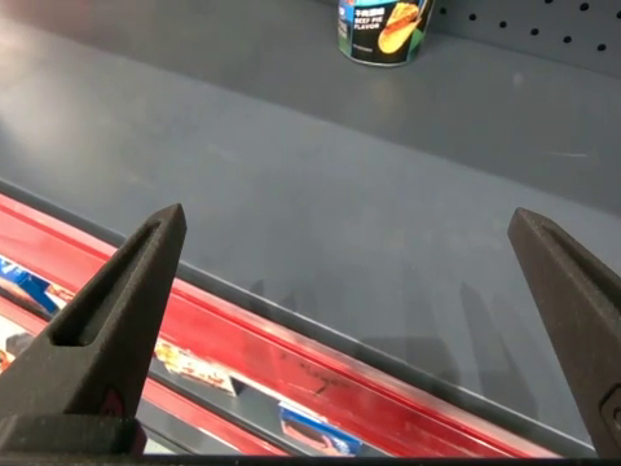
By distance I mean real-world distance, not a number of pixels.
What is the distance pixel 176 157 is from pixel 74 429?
25.3 centimetres

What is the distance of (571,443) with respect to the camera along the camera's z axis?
0.19m

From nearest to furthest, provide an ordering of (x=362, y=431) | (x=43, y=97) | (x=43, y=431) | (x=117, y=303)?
(x=43, y=431) → (x=117, y=303) → (x=362, y=431) → (x=43, y=97)

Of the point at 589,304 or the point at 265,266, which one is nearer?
the point at 589,304

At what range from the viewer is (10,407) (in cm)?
6.6

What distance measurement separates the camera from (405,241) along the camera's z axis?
10.20 inches

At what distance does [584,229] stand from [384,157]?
0.452 ft

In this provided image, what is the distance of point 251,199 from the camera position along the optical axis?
274mm

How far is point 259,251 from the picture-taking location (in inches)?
9.87

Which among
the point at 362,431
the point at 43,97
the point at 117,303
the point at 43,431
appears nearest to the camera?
the point at 43,431

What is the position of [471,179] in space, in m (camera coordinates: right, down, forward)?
(0.110, -0.037, 0.288)

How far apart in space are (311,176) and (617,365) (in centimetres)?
22.5

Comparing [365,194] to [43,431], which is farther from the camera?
[365,194]

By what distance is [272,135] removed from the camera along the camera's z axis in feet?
1.01

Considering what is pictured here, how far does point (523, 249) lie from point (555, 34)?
336 mm

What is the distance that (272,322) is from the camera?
22.7 cm

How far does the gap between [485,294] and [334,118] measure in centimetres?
16.9

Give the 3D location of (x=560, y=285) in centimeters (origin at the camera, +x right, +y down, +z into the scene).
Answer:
(5.9, 1.2, 9.9)

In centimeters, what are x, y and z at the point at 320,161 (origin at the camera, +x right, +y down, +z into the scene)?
(0.7, -5.0, 29.5)

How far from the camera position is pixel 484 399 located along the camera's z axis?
0.21 metres

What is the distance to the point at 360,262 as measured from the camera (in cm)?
24.9

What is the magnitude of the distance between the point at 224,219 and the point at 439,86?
0.720ft

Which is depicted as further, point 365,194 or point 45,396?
point 365,194
